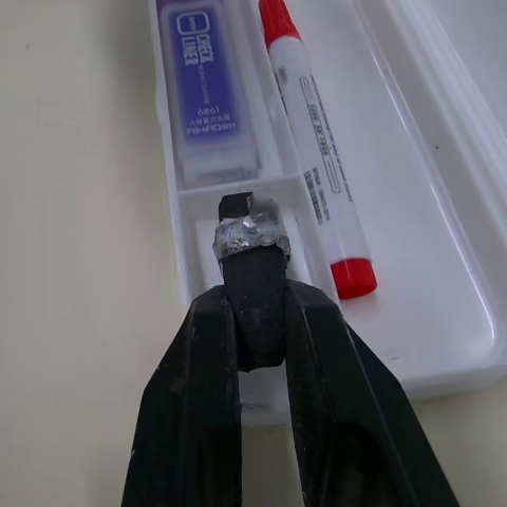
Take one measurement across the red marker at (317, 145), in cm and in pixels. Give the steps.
Real size ≈ 1.2 cm
Opposite edges: (297, 152), (334, 141)
Apparent size = √((334 - 297)² + (152 - 141)²) = 39 px
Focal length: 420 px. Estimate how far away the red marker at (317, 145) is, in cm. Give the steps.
Distance = focal length × real size / apparent size = 420 × 1.2 / 39 = 12.9 cm
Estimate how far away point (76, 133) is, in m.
0.154
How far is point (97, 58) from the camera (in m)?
0.170
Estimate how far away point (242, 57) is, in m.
0.149
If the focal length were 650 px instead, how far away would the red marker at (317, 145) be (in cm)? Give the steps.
Distance = focal length × real size / apparent size = 650 × 1.2 / 39 = 20.0 cm
